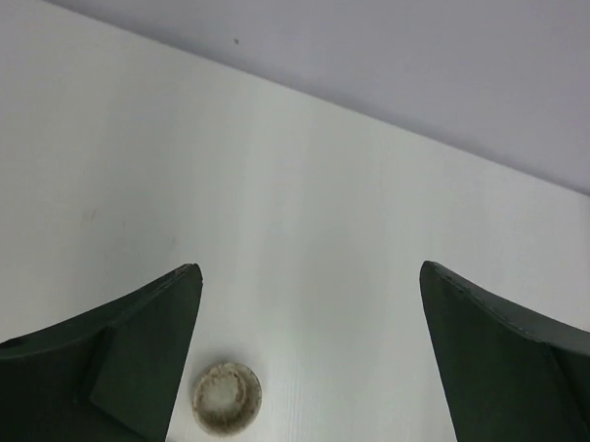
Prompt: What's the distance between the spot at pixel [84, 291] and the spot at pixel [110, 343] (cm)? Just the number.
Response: 36.7

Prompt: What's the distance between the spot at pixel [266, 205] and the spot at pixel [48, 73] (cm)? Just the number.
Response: 29.1

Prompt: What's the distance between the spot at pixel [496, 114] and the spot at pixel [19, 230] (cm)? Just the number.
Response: 64.7

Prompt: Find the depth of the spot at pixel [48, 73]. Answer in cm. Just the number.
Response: 43.8

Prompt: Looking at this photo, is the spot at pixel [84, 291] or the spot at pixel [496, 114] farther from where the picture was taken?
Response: spot at pixel [496, 114]

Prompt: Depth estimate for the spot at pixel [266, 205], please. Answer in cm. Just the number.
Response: 50.3

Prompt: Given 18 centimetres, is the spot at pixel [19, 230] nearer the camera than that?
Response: no

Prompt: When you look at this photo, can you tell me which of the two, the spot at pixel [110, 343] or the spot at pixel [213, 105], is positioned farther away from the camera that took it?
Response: spot at pixel [213, 105]

